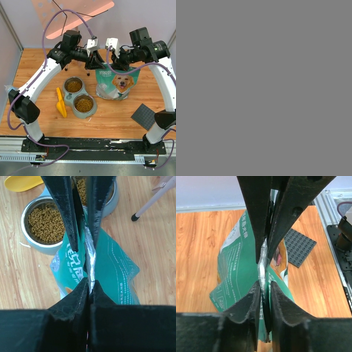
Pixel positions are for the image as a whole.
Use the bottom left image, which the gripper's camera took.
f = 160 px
Right now, the pet food at (45, 223) is 33.0 centimeters from the gripper tips.
